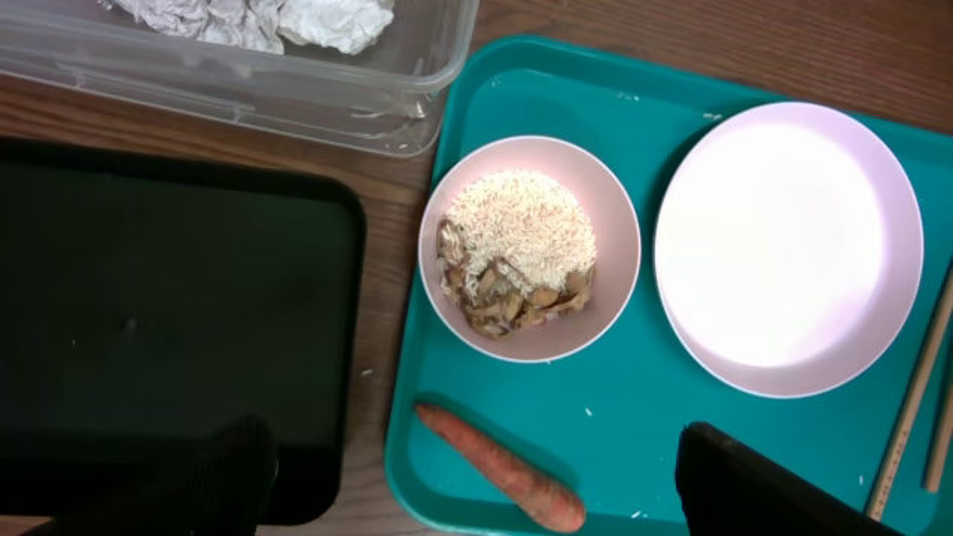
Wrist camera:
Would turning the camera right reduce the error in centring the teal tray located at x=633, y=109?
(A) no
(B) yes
(B)
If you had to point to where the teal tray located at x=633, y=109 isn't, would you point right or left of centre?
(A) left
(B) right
(A)
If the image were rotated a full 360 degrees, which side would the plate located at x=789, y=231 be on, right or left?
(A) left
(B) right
(B)
